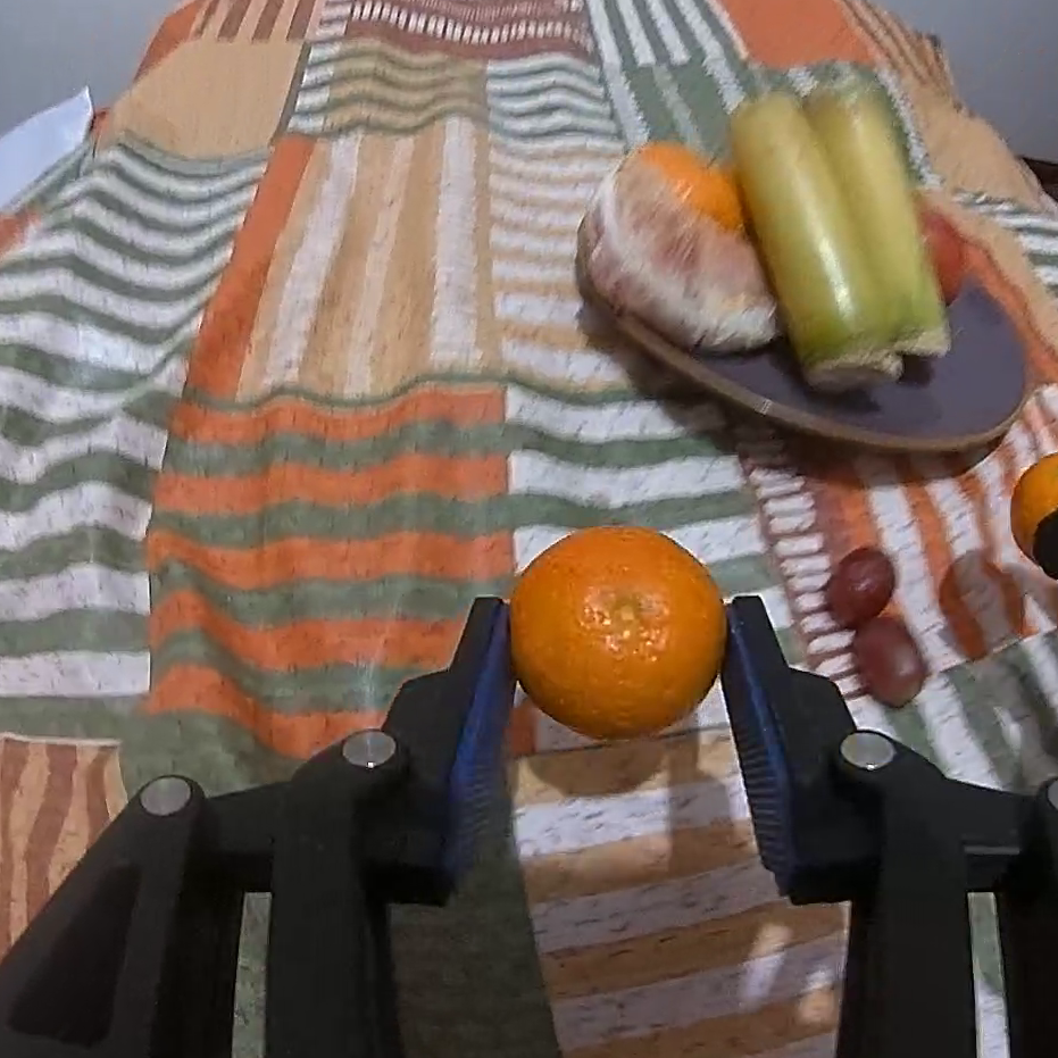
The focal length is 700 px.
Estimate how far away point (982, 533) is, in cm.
21.7
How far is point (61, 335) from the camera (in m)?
0.19
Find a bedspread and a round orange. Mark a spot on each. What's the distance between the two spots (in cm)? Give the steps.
Bedspread: pixel (347, 344), depth ≈ 22.8 cm
Round orange: pixel (619, 632), depth ≈ 10.3 cm
Gap across the image ≈ 11.4 cm
Depth gap = 22.8 - 10.3 = 12.5 cm
Total distance = √(gap across the image² + depth gap²) = √(11.4² + 12.5²) = 16.9 cm
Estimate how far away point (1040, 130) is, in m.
1.65
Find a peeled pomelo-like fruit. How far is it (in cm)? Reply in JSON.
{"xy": [677, 265], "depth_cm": 22.3}
